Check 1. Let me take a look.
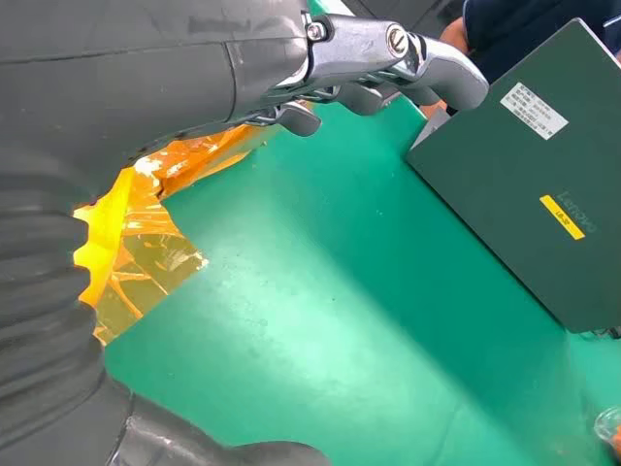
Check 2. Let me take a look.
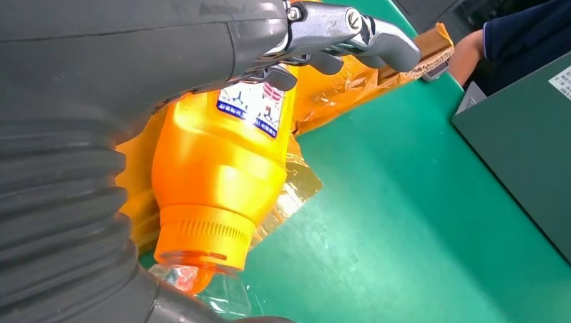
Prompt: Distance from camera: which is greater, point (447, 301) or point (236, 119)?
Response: Point (447, 301).

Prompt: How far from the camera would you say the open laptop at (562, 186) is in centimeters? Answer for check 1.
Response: 38.0 cm.

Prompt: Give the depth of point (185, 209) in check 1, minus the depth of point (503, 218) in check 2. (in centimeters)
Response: -13.8 cm.

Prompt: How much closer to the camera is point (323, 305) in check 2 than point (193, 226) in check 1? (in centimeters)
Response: 5.5 cm.

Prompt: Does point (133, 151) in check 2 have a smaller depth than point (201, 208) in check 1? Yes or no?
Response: Yes.

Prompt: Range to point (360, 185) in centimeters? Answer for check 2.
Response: 27.5 cm.

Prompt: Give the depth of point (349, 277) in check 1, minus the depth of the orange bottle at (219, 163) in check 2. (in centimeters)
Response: 18.2 cm.

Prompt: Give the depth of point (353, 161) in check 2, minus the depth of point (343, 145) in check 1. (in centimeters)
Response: -12.1 cm.

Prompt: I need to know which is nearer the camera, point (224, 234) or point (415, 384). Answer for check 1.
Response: Point (224, 234).

